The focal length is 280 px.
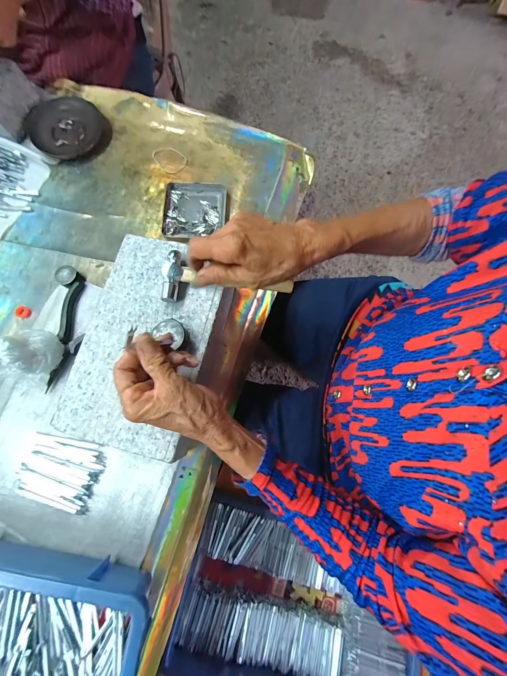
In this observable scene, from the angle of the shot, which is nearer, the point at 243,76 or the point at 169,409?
the point at 169,409

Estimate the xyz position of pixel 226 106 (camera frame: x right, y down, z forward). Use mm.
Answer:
(-124, -1052, 1282)

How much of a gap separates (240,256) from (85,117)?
49.3 cm

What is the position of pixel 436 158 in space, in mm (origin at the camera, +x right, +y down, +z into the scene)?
(719, -703, 1106)

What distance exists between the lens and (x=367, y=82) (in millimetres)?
1211

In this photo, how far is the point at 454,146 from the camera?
111.4 cm

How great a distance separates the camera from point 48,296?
1.394 feet

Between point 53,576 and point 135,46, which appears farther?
point 135,46

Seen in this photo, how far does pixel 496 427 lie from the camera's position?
0.560 feet

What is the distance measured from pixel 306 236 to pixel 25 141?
0.538 metres

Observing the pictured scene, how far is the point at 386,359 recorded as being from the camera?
11.54 inches

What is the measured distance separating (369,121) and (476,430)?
1396 millimetres

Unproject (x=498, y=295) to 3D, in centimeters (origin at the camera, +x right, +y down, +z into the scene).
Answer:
(17.5, -3.1, 20.2)

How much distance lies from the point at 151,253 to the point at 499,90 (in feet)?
5.408

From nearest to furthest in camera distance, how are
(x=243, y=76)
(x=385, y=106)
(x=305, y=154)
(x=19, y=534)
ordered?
(x=19, y=534) < (x=305, y=154) < (x=385, y=106) < (x=243, y=76)

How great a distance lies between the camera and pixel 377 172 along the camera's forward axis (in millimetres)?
1094

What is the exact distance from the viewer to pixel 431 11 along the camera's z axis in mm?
1326

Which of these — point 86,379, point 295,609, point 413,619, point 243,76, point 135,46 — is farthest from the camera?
point 243,76

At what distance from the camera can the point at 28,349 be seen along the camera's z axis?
353 mm

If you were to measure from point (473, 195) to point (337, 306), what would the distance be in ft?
0.726

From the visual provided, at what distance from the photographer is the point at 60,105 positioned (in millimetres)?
496

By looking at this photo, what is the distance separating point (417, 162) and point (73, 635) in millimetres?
1544

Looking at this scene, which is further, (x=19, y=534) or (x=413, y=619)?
(x=19, y=534)
